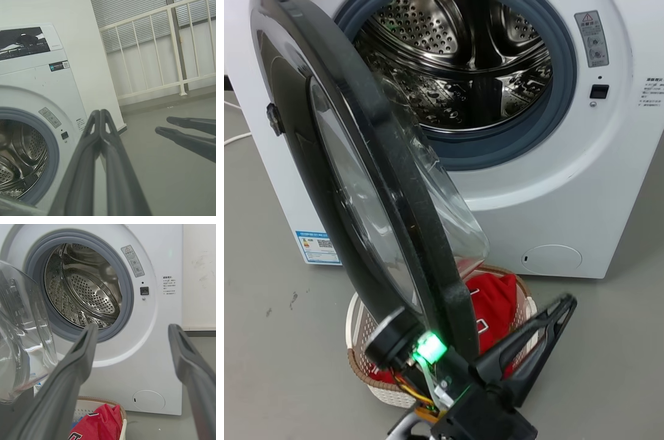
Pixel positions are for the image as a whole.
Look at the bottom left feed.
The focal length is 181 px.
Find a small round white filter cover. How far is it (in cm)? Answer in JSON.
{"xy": [148, 400], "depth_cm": 63.6}
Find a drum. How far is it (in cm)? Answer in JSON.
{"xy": [84, 288], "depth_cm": 91.7}
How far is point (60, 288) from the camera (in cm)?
86.6
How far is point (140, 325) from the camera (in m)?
0.531
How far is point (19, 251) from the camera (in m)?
0.518
